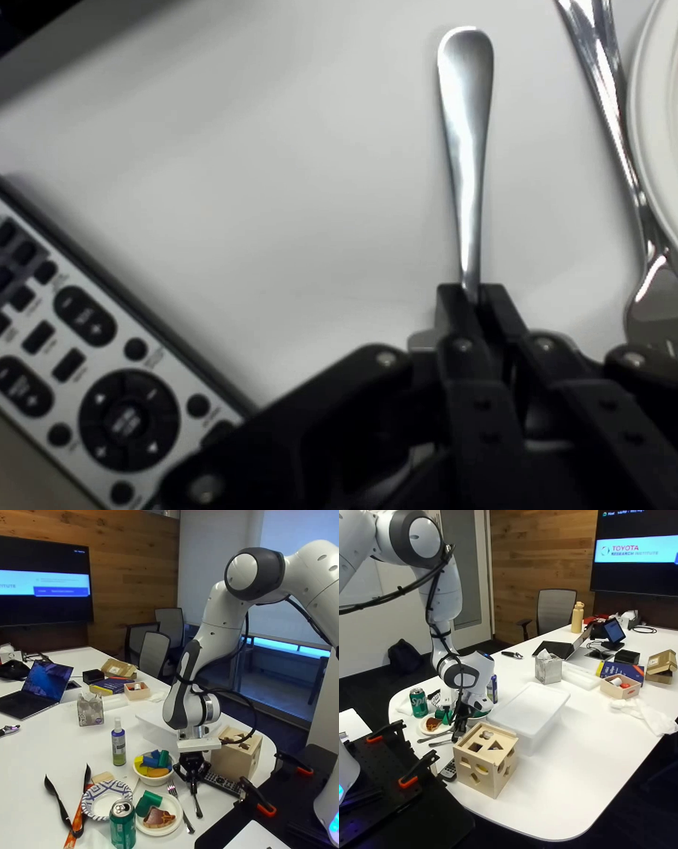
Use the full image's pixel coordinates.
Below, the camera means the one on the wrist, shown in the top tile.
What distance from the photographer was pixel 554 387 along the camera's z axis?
0.339 feet

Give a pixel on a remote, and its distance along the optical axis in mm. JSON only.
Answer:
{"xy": [63, 326], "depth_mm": 169}

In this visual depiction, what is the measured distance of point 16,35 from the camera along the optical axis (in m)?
0.20

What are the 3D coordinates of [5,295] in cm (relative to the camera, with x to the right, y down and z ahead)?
(-10.0, 1.2, 17.1)

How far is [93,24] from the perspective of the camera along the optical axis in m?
0.20

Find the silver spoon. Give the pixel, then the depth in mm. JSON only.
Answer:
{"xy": [468, 118], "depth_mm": 182}

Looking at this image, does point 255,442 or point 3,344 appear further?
point 3,344

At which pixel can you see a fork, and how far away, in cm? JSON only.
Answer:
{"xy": [608, 103], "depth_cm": 18.1}

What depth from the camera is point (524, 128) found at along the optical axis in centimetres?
18.3

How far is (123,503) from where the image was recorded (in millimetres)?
163

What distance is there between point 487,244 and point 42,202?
15.4 centimetres

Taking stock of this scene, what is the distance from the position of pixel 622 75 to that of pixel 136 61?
168 millimetres

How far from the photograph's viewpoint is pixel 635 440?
0.282 ft

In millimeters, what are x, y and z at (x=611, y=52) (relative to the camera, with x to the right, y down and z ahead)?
(93, -69, 182)

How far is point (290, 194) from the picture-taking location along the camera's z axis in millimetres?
189

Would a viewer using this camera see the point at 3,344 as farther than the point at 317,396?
Yes

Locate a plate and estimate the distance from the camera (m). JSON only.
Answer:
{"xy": [650, 132], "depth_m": 0.168}

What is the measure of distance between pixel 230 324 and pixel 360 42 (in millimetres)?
107

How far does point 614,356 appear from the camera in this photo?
0.12 metres

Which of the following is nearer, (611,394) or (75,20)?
(611,394)

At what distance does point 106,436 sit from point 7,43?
142 mm
